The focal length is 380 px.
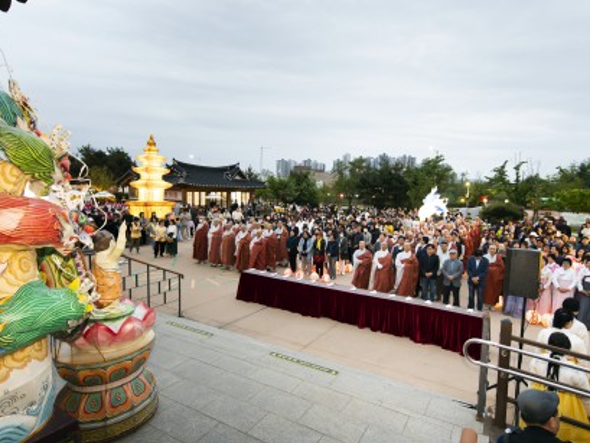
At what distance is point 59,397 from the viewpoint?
4267mm

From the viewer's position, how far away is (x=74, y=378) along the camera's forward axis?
4055mm

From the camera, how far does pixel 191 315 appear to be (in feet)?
30.4

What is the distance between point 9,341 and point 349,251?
1235cm

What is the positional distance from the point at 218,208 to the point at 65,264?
28149 millimetres

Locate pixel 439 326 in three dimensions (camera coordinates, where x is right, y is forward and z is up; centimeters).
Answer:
(276, 715, -200)

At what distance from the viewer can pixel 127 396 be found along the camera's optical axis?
4252 millimetres

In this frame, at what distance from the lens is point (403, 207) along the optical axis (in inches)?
1352

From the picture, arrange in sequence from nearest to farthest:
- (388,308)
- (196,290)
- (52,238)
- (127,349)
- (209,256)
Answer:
1. (52,238)
2. (127,349)
3. (388,308)
4. (196,290)
5. (209,256)

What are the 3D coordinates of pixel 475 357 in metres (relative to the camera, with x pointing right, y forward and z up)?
(3.20, 6.60, -2.39)

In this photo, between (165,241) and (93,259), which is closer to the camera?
(93,259)

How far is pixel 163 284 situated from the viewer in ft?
39.8

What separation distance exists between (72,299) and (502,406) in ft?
14.8

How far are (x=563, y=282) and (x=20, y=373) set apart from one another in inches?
398

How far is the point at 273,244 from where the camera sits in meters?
13.8

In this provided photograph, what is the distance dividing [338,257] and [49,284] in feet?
34.4

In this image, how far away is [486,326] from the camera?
5.13 m

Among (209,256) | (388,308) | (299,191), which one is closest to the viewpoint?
(388,308)

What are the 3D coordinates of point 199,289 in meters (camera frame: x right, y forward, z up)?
(-2.78, 11.61, -2.00)

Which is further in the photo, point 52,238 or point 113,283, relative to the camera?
point 113,283

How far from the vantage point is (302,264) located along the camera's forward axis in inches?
529

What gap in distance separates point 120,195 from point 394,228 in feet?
92.3

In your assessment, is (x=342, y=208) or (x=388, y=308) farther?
(x=342, y=208)
